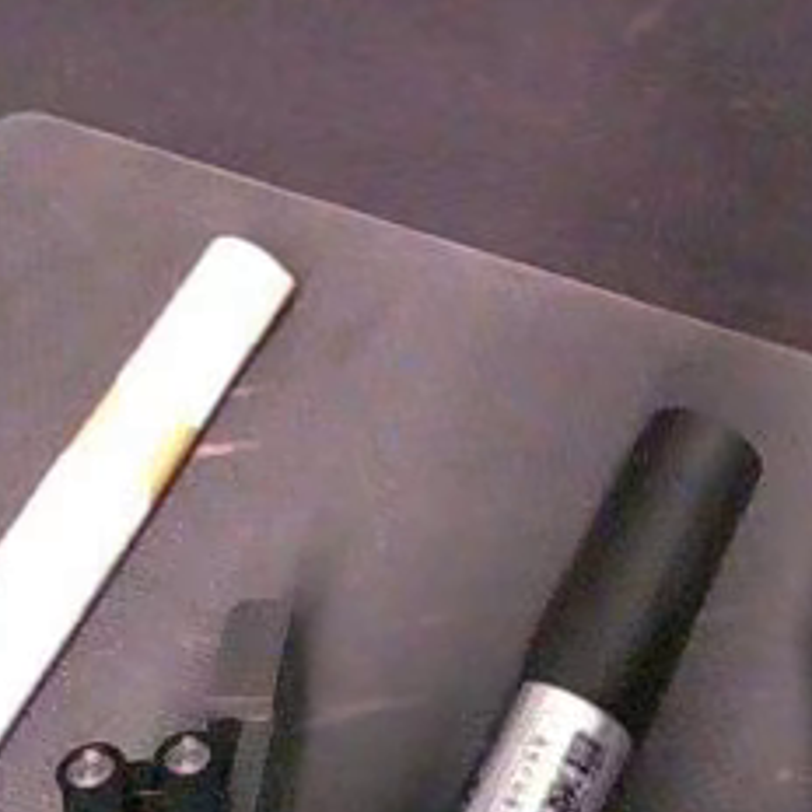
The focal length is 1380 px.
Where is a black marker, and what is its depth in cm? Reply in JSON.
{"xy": [624, 610], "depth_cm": 18.8}
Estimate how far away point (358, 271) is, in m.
0.235
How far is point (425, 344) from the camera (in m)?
0.228
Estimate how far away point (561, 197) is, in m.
0.246
